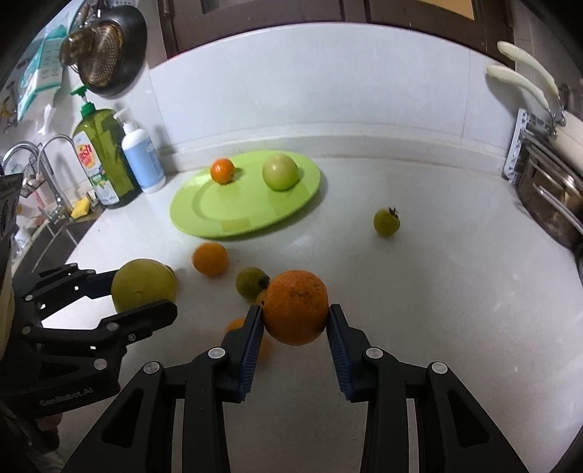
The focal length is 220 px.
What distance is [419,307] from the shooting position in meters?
0.166

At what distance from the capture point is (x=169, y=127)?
35.7 cm

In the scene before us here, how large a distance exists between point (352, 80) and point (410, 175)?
180 mm

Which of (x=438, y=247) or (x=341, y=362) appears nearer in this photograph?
(x=341, y=362)

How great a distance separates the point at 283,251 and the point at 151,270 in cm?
13.2

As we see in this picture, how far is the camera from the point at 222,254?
0.666 feet

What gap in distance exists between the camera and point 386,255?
209mm

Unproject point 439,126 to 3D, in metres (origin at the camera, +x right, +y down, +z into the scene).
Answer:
(0.260, -0.223, 0.294)

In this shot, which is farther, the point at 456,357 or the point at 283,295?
the point at 456,357

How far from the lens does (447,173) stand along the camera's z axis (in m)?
0.313

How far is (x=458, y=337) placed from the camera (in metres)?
0.140

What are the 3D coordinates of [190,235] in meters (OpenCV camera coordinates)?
(-0.134, -0.018, 0.265)

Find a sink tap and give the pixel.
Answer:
(59, 195)

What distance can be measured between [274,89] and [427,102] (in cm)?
26.1

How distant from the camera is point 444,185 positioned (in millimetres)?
286

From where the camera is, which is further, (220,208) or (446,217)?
(220,208)

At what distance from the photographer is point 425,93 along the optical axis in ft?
0.848

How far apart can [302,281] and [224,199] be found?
23.3 centimetres
